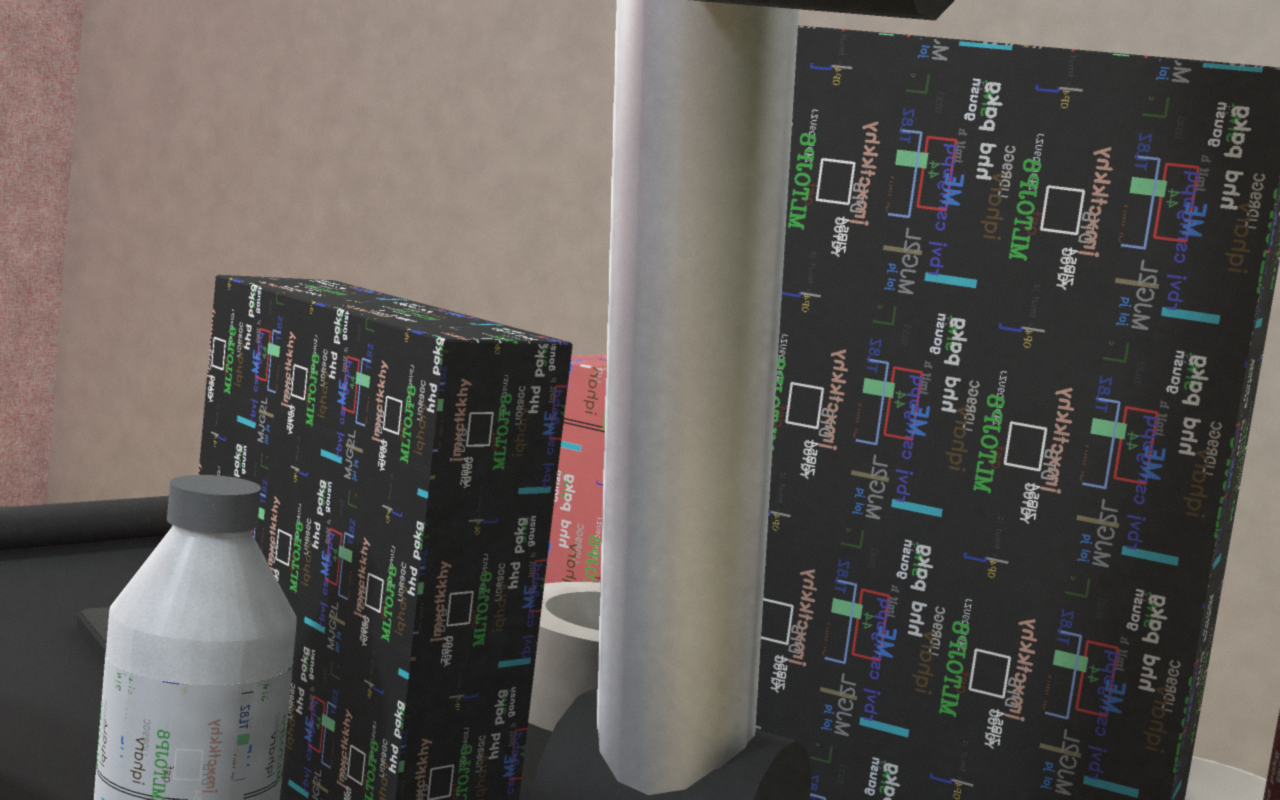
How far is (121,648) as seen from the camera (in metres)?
0.57

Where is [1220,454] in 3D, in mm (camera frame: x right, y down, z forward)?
(194, 18, 577)

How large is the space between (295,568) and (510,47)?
119.42 inches

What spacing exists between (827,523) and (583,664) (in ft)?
0.70

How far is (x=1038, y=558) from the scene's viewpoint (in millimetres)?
606

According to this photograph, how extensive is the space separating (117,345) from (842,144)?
3897mm

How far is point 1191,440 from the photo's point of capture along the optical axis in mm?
581

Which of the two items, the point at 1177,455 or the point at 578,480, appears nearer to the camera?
the point at 1177,455

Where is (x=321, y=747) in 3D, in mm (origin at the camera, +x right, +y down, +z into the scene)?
(-119, 130, 645)

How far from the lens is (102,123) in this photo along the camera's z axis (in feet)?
13.97

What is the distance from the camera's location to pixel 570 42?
3501 mm

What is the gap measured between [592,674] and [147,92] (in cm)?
365.7

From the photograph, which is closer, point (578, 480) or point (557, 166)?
point (578, 480)

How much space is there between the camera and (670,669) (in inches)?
17.90

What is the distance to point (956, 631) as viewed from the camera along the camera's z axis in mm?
621

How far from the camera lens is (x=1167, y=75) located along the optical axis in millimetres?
575

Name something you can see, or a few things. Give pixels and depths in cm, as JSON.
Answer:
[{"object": "bottle", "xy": [198, 659], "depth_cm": 56.2}]

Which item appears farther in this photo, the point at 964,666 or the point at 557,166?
the point at 557,166
